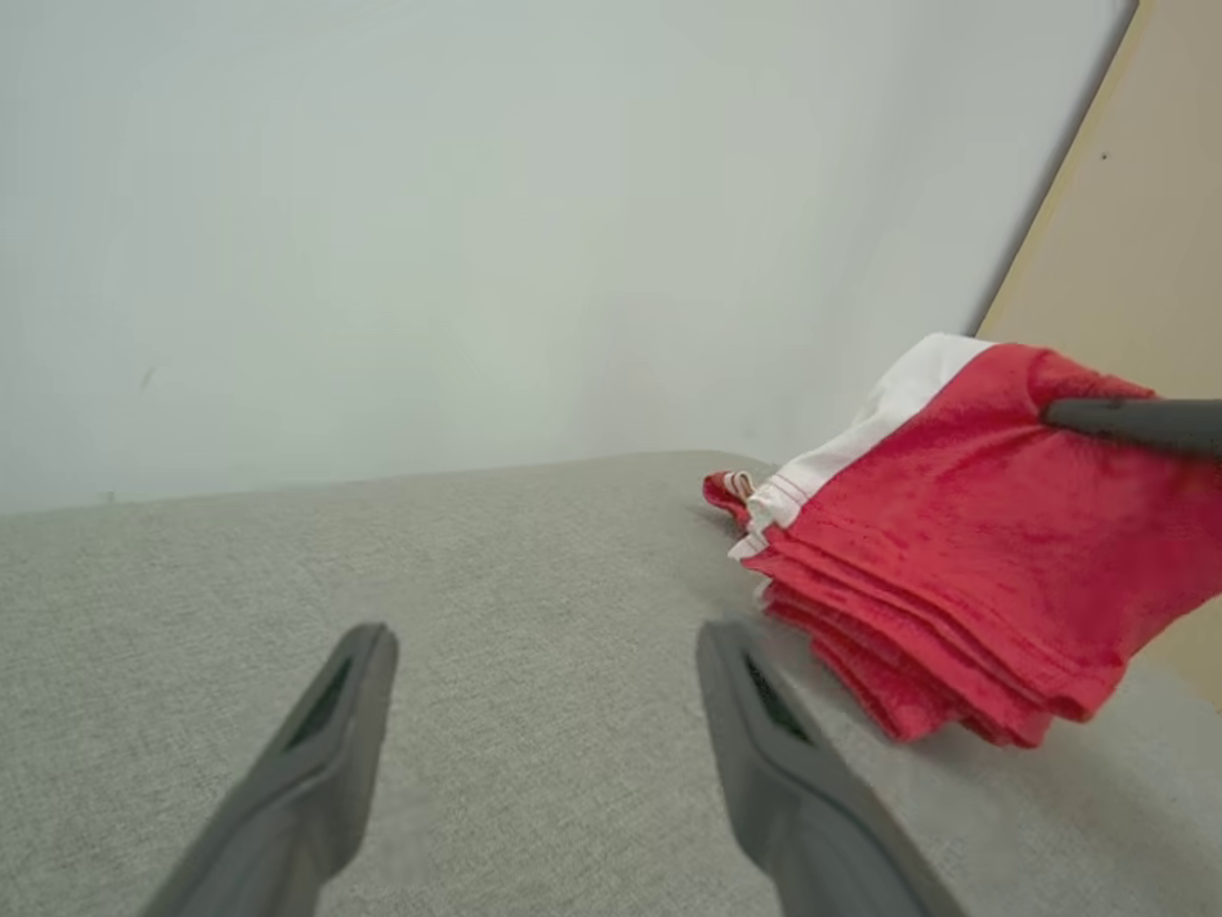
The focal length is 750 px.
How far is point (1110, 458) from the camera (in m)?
0.277
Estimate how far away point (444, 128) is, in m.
0.524
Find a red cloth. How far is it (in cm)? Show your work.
Position in the image: (1007, 547)
Edges: (851, 689), (1142, 449)
Size in the image = √((1142 - 851)² + (689 - 449)²) = 377 px
Real size ≈ 14.0 cm
Distance = focal length · real size / size in the image = 750 · 14.0 / 377 = 27.9 cm
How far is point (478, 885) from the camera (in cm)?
18.3
